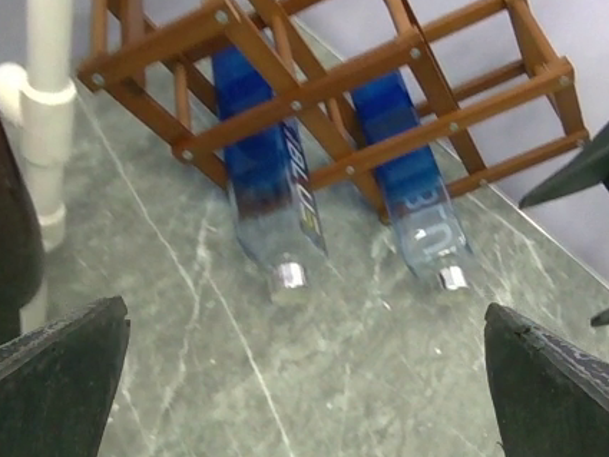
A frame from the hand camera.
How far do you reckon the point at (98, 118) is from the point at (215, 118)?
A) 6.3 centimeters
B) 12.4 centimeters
B
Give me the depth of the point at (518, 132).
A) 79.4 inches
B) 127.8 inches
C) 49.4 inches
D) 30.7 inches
D
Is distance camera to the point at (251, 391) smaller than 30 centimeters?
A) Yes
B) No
B
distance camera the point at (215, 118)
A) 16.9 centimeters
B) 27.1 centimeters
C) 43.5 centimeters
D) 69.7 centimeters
D
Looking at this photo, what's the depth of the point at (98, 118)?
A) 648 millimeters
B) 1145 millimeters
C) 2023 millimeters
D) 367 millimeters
A
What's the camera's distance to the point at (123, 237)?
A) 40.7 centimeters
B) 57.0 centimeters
B
